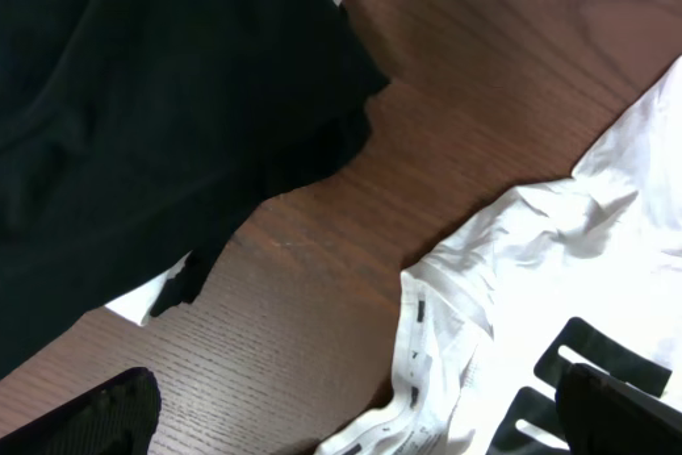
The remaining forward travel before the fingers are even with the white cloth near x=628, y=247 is 19cm.
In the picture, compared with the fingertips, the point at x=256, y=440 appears lower.
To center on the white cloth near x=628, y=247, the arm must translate right.
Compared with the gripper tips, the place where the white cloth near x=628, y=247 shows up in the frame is higher.
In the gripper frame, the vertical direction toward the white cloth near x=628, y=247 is down.
